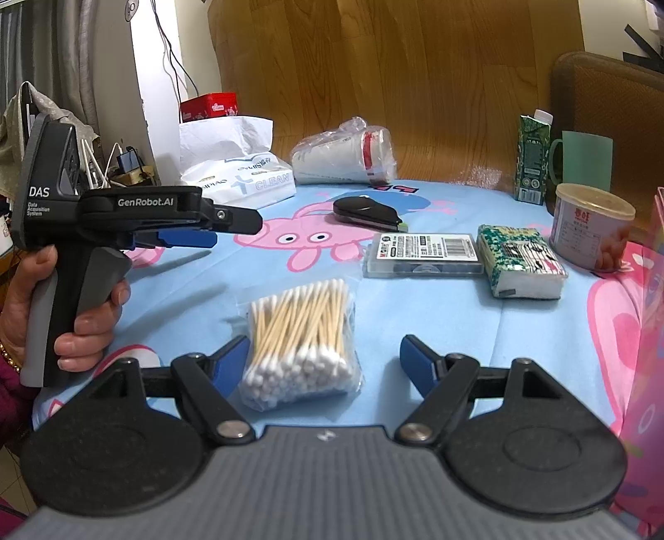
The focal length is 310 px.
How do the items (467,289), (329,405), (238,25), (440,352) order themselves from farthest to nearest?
(238,25), (467,289), (440,352), (329,405)

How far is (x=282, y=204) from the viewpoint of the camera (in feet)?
1.354

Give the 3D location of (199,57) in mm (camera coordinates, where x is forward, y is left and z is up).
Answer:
(631, 330, 553)

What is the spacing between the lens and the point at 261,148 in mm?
425

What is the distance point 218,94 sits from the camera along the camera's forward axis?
0.495m

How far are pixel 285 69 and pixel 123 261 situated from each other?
1.778 feet

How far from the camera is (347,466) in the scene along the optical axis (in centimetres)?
4.7

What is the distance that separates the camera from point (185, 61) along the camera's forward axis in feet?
2.164

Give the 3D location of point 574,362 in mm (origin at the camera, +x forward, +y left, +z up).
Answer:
(121, -138, -53)

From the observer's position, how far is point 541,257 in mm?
176

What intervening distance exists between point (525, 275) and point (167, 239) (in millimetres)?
290

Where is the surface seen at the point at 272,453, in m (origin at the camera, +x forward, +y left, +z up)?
(0.049, 0.010, -0.035)

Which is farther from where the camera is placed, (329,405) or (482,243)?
(482,243)

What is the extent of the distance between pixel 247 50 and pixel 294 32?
13.6cm

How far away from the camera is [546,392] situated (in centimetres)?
6.4

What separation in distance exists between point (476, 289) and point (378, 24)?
0.476 meters

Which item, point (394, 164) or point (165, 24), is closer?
point (394, 164)

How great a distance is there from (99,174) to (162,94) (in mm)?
273

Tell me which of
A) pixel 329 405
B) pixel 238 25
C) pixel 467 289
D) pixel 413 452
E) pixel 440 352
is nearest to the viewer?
pixel 413 452

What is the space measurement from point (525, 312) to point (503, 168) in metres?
0.354

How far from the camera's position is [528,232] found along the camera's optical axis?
20.7 cm

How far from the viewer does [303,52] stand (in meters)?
0.504

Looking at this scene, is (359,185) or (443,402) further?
(359,185)
